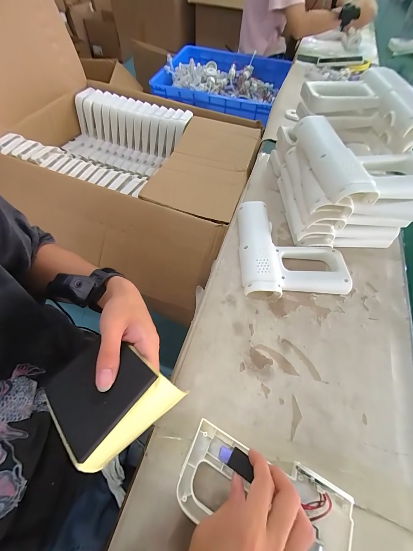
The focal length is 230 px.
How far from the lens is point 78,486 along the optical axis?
0.317 metres

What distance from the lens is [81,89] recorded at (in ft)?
2.521

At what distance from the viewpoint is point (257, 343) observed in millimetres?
363

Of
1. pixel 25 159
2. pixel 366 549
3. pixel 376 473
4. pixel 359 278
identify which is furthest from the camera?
pixel 25 159

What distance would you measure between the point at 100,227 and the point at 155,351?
0.412 meters

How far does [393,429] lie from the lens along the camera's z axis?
30.6 cm

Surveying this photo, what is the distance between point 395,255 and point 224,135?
1.882ft

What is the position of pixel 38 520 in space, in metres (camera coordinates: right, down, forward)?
(-0.213, 0.311, 0.293)

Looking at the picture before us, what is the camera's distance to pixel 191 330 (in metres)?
0.369

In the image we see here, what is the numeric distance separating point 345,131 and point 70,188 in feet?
2.030

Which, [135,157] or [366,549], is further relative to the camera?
[135,157]

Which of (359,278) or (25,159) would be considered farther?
(25,159)

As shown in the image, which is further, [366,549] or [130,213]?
[130,213]

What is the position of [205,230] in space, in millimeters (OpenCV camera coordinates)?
(-2, -96, 495)

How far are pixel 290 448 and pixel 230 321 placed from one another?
0.182 metres

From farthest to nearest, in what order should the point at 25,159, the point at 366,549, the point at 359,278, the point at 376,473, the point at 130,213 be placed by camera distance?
the point at 25,159 > the point at 130,213 > the point at 359,278 > the point at 376,473 > the point at 366,549

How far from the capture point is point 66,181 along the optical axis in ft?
1.802

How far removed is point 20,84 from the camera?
1.966 ft

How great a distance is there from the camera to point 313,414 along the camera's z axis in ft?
1.031

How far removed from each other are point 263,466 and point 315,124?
513 millimetres

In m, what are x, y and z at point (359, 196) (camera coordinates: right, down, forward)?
(0.237, -0.123, 0.358)

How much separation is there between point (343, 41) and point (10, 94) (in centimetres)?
140.7

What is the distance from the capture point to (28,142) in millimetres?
629
